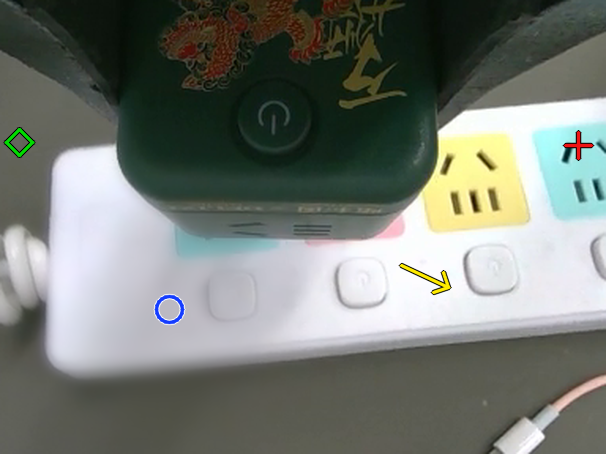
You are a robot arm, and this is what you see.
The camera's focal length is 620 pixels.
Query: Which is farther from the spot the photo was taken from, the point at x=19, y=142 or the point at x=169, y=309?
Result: The point at x=19, y=142
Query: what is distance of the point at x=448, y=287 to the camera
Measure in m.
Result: Around 0.203 meters
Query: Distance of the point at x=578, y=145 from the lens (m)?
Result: Around 0.219 meters
